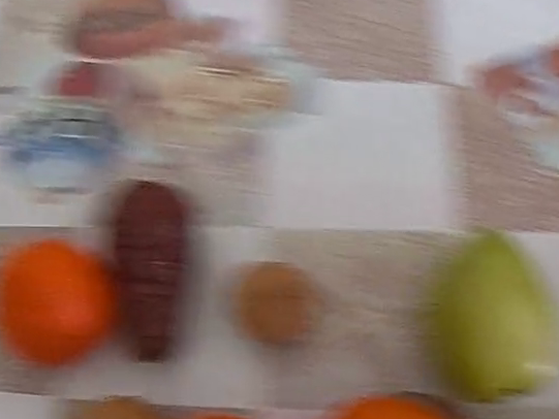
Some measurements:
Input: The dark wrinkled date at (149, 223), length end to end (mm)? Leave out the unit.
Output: 55
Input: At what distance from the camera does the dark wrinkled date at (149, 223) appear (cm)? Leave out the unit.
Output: 18.6
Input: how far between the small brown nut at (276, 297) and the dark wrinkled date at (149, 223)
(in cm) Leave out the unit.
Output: 4.4
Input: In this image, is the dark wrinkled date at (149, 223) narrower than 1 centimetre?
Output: No
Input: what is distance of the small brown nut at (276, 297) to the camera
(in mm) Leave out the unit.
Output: 187
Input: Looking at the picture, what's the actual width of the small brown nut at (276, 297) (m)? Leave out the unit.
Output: 0.025
